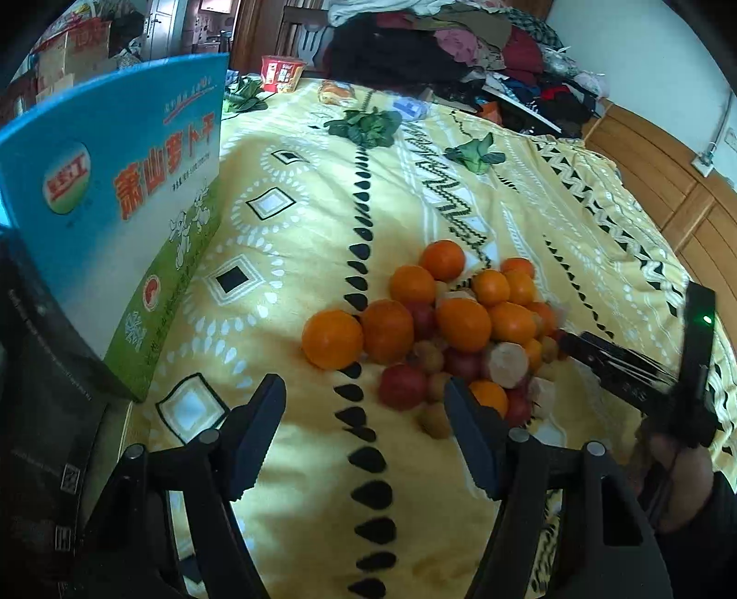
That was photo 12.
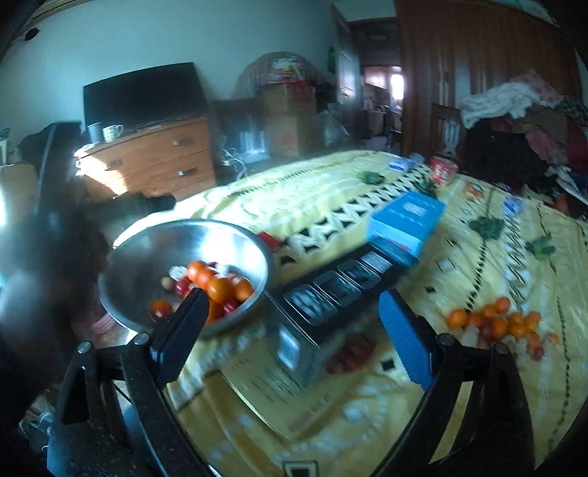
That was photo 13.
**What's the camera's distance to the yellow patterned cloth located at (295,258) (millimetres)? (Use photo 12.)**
approx. 205 millimeters

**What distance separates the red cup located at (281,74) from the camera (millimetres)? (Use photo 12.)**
approx. 526 millimeters

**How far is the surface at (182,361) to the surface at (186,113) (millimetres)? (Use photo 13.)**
approx. 1476 millimeters

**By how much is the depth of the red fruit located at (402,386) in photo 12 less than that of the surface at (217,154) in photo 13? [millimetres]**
1234 millimeters

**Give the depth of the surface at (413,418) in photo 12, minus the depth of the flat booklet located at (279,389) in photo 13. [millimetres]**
-34 millimeters

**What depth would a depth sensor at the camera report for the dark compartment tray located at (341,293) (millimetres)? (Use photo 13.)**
approx. 196 millimeters

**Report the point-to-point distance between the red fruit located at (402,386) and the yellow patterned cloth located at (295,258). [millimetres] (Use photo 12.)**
approx. 119 millimeters

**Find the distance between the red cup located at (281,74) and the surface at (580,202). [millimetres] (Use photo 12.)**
approx. 853 millimeters

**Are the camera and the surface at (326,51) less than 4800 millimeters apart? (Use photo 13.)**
yes

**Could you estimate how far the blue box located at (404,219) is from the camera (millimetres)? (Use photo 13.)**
approx. 287 millimeters

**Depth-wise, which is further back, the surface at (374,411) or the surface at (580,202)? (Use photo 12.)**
the surface at (580,202)

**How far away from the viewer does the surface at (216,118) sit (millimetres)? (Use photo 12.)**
approx. 140 millimeters

